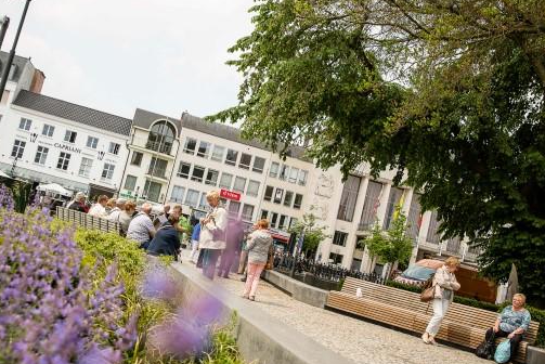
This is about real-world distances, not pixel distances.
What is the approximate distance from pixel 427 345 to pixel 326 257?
1810 inches

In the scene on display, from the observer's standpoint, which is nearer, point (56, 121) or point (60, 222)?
point (60, 222)

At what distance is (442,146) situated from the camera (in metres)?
17.5

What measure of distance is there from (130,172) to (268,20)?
45.7 m

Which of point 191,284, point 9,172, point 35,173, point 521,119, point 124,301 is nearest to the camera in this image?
point 124,301

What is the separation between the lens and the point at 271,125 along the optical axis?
1599 cm

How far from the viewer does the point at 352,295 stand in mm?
13209

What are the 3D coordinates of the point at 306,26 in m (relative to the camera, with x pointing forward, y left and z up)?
(14.65, -0.95, 4.47)

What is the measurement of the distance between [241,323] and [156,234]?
5.61 m

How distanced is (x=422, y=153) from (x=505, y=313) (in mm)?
7012

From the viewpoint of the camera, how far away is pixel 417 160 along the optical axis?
56.8 feet

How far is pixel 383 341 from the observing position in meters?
9.46

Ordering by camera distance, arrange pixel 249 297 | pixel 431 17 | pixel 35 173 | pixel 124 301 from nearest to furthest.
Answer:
pixel 124 301 < pixel 249 297 < pixel 431 17 < pixel 35 173

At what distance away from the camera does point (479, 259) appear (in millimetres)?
18397

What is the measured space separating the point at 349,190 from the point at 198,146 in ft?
62.4

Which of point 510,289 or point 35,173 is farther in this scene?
point 35,173

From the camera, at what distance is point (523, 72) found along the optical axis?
17095mm

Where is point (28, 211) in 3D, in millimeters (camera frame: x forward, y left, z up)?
(4502, 2232, -273)

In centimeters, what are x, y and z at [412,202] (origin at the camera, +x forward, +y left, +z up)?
(5769, -1563, -226)

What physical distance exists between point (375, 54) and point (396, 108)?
7.87 ft

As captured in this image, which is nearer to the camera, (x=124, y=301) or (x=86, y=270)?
(x=86, y=270)

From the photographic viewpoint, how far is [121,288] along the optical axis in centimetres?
308

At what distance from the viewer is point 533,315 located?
43.2 feet
